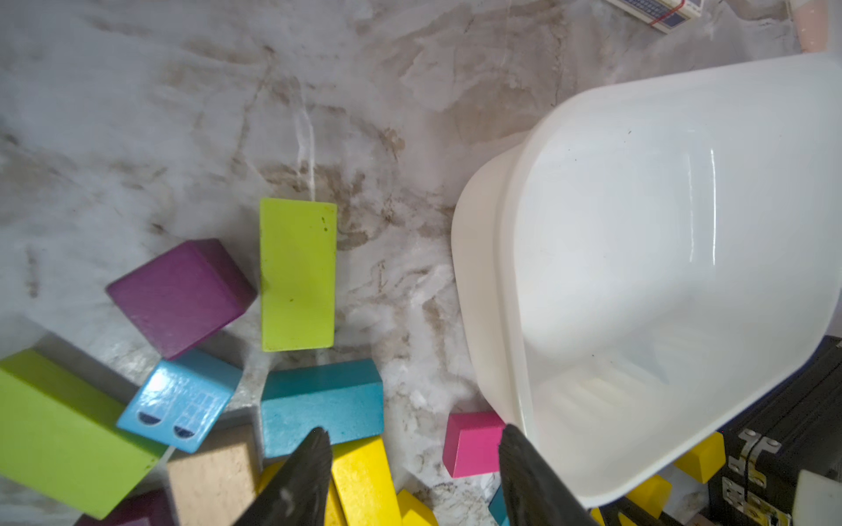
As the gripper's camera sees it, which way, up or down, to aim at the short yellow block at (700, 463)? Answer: down
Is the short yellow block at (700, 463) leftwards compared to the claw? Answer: No.
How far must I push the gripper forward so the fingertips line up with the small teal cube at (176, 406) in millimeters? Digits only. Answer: 16
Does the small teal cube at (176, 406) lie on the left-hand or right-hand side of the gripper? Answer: left
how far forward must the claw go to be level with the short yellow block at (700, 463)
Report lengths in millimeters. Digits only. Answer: 74
